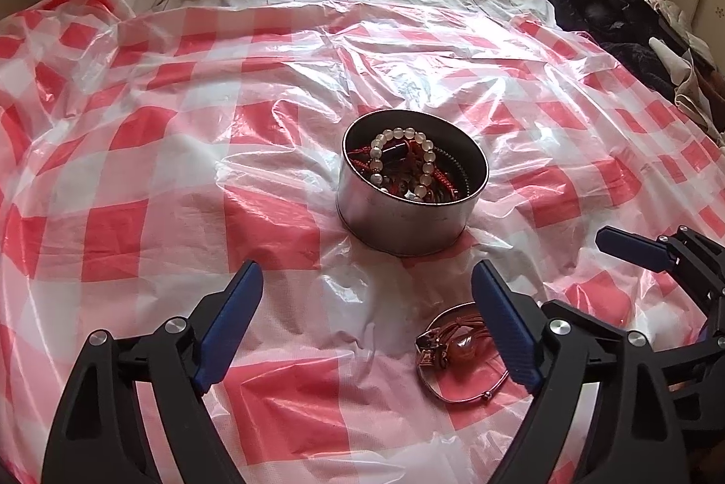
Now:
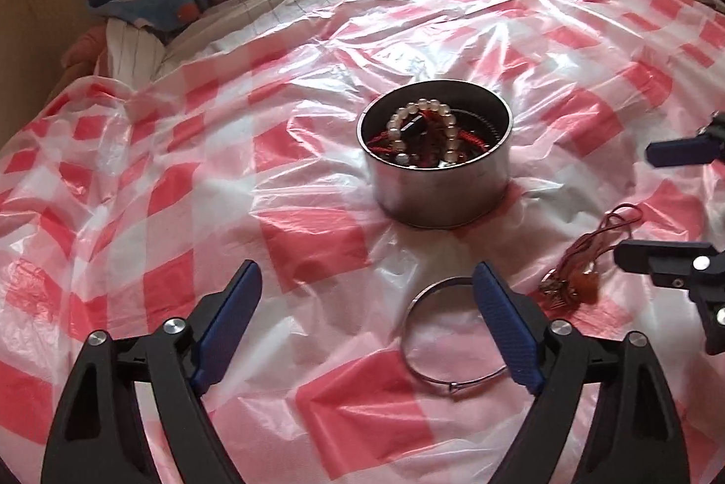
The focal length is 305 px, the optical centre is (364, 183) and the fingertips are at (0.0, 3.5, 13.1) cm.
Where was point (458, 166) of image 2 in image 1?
[428, 205]
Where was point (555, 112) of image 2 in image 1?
[525, 180]
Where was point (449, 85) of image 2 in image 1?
[437, 123]
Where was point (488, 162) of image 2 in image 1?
[455, 208]
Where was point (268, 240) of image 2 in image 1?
[227, 216]
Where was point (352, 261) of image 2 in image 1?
[303, 261]
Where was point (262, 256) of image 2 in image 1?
[218, 230]
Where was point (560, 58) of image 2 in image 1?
[544, 130]
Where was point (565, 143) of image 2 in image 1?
[525, 210]
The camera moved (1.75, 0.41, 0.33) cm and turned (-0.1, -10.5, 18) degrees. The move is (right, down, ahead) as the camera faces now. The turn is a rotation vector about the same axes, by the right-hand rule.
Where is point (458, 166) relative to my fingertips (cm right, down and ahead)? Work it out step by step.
Same point in image 1: (428, 205)
Lens distortion: small
Corrected for the turn = (428, 205) rotated by (0.1, 10.5, -18) degrees = (492, 175)
Shift in x = 492 - 458 = 34 px
Pixels from centre = 492 - 364 = 128 px
Depth = (focal length · move right - pixels from centre · move ahead) / shift = (305 · 1.75 - 128 · 0.33) / 34 = (533.75 - 42.24) / 34 = 491.51 / 34 = 14.5 cm
Right of the camera = (x - centre x) · depth / focal length = (458 - 364) · 14.5 / 305 = 4.5 cm
Down from the camera = (y - centre y) · depth / focal length = (166 - 183) · 14.5 / 305 = -0.8 cm
From the fingertips = (right, down, depth) - fingertips = (4.5, -0.8, 14.5) - (0.0, 3.5, 13.1) = (4.5, -4.3, 1.4) cm
Between the fingers? no
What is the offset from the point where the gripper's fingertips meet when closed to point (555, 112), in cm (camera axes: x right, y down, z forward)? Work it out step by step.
Same point in image 1: (525, 180)
Lens distortion: too large to triangulate
Depth by eye ≈ 19.9 cm
Right of the camera ≈ 14.8 cm
Down from the camera ≈ -5.5 cm
From the fingertips = (right, down, depth) - fingertips = (14.8, -5.5, 19.9) - (0.0, 3.5, 13.1) = (14.8, -9.0, 6.8) cm
Between the fingers? no
